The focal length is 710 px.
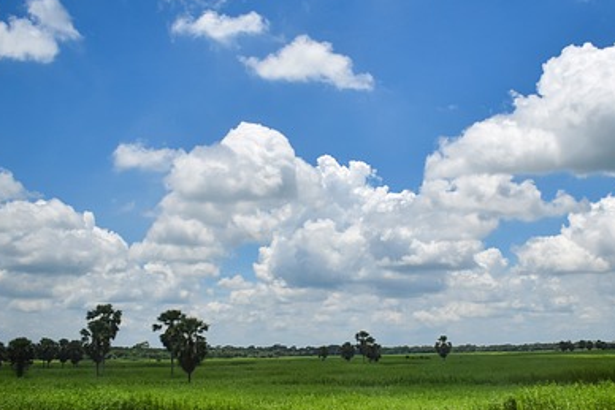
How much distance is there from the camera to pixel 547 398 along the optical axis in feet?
89.0

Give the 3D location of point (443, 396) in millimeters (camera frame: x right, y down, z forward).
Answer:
(6951, 9864, 35958)

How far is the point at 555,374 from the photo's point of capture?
55697mm

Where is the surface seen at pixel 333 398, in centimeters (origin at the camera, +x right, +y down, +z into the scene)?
(127, 917, 3369)

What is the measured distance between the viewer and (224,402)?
31367mm

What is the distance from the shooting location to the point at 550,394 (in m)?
27.7

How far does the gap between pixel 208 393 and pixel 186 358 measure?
4386 centimetres

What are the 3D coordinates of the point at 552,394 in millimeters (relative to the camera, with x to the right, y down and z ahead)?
(9810, 7662, 27703)

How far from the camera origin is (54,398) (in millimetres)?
33230

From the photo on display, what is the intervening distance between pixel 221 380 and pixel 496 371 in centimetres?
2702

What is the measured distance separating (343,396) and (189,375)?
44234 millimetres

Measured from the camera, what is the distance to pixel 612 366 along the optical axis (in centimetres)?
5638

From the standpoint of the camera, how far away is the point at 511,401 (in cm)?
2770

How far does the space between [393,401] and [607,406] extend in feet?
30.2

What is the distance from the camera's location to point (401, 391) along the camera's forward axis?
43758 millimetres

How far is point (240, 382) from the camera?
62.8m

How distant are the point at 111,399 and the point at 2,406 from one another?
4347 mm
